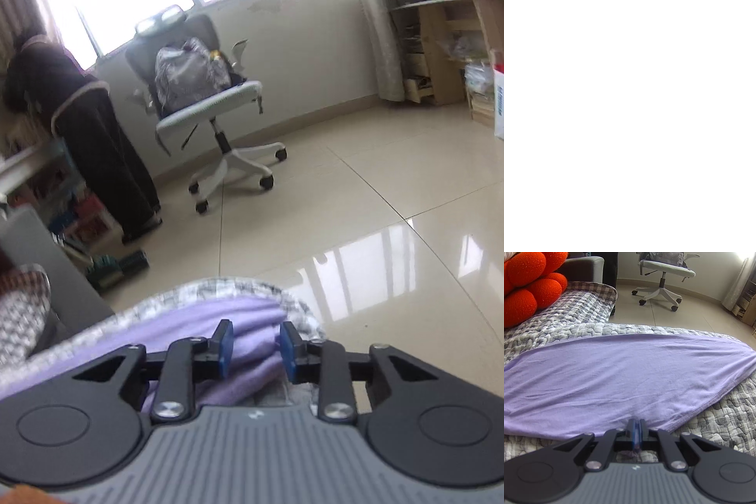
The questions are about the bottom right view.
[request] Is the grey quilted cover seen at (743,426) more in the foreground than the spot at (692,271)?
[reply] Yes
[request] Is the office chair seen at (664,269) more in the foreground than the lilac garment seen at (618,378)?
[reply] No
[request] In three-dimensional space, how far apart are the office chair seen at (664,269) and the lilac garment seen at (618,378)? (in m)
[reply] 1.263
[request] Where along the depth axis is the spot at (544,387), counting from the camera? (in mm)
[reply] 172
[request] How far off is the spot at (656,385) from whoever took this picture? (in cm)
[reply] 19.1
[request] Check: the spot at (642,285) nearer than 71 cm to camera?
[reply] No
